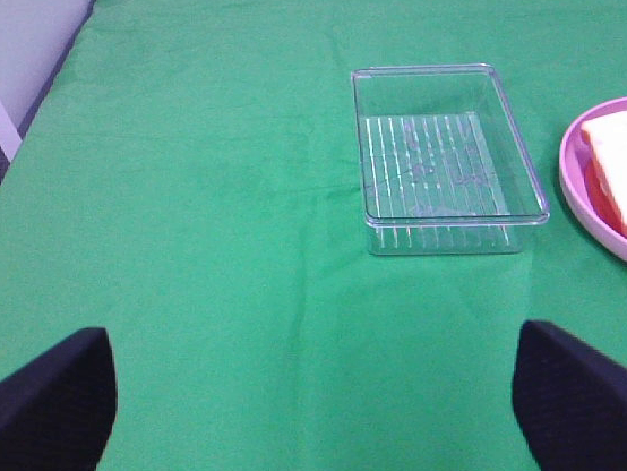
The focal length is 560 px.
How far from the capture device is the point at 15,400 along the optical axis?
3.44 inches

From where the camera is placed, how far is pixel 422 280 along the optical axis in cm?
42.8

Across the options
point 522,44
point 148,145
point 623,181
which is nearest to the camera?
point 623,181

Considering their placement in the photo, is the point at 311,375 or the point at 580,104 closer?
the point at 311,375

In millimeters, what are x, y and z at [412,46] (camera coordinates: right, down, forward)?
(112, -213, 626)

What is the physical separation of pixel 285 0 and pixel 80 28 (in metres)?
0.251

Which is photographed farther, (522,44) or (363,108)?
(522,44)

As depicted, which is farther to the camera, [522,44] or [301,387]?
[522,44]

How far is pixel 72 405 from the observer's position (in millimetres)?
102

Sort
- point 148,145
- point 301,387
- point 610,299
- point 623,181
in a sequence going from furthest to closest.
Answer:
point 148,145 > point 623,181 > point 610,299 > point 301,387

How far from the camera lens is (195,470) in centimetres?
34.6

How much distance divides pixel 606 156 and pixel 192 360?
371 millimetres

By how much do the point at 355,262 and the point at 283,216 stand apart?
7.6cm

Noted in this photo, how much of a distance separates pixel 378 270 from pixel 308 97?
22.4 centimetres

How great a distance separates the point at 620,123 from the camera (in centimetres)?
46.8

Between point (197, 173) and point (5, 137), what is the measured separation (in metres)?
0.235

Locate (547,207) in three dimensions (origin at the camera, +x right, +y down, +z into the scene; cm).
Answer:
(16.9, -2.0, 40.6)

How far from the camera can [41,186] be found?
19.63 inches

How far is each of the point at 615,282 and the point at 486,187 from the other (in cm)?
12.4

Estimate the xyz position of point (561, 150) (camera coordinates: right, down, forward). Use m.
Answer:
(0.208, -0.072, 0.470)

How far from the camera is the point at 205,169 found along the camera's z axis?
0.508 metres

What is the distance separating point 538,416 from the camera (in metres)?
0.112

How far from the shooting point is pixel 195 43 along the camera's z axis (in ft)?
2.090
